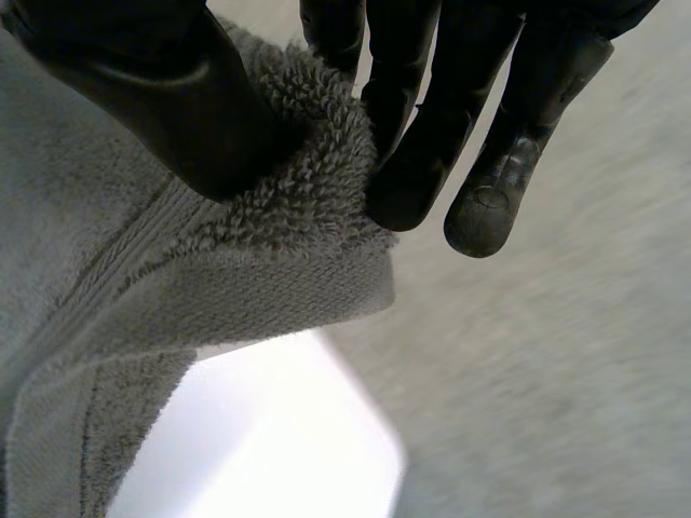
(1) camera to pixel <518, 269> distance pls
Solution: It's roughly 649 millimeters from the lens.
(2) From the camera, how far is pixel <385, 482>?
Solution: Somewhere near 657 millimeters.
(3) Can you tell how far pixel <324, 380> is from the camera?
Solution: Close to 687 millimeters.
(4) Pixel <299, 461> or pixel <144, 490>, which one's closer?
Solution: Should be pixel <144, 490>.
(5) how far away is pixel <539, 311> from pixel <144, 490>
Solution: approx 566 millimeters
(6) What's the as-the-crow-flies distance from pixel <299, 461> to pixel <495, 460>?
Solution: Close to 373 millimeters.
(7) I'd like the distance from the camera to pixel <495, 460>.
Solution: Approximately 713 millimeters.
